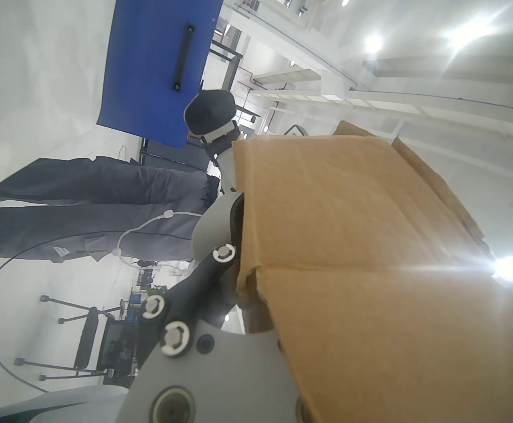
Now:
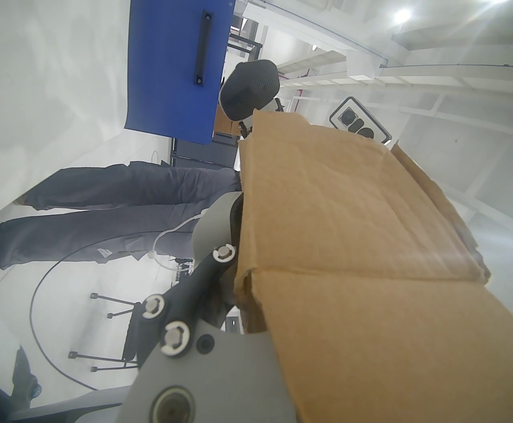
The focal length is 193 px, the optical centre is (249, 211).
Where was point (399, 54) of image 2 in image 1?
[368, 80]
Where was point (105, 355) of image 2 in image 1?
[54, 363]
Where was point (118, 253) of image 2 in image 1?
[76, 252]
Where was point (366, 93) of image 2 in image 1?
[336, 112]
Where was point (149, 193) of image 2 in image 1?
[115, 191]
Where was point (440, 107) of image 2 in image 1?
[399, 131]
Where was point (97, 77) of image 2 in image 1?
[74, 75]
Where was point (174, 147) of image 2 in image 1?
[145, 145]
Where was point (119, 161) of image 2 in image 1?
[83, 155]
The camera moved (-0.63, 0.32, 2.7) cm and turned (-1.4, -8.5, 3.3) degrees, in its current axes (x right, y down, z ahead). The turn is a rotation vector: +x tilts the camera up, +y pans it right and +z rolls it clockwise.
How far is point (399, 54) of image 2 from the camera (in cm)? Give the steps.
In image 1: (368, 80)
Lens distortion: too large to triangulate
Depth ≈ 394.0 cm
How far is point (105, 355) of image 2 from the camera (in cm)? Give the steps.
In image 1: (54, 363)
Lens distortion: too large to triangulate
Depth ≈ 190.5 cm
